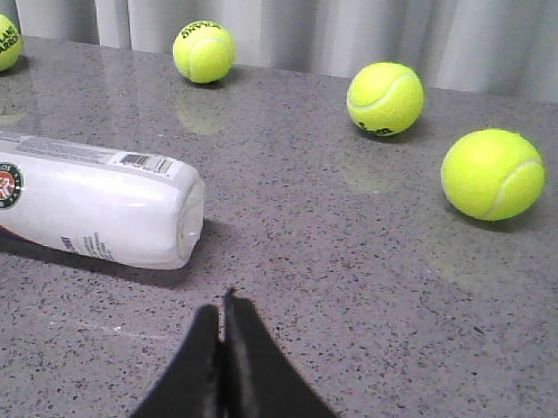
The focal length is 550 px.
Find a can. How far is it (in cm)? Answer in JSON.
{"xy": [127, 208], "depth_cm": 33.1}
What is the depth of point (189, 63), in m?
0.59
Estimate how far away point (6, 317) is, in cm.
33.5
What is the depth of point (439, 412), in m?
0.28
